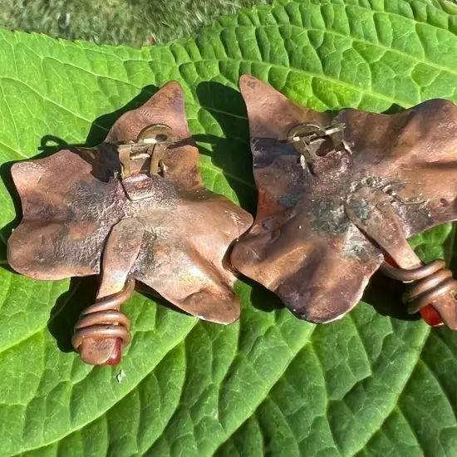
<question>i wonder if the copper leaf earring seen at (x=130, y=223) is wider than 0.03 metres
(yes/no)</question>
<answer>Yes.</answer>
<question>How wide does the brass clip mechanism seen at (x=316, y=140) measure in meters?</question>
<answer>About 0.009 metres.</answer>
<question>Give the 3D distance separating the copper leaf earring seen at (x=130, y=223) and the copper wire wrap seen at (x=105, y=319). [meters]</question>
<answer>About 0.021 metres.</answer>
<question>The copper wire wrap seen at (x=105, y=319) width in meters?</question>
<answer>About 0.010 metres.</answer>
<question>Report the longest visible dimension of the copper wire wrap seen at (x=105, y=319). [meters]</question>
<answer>About 0.016 metres.</answer>
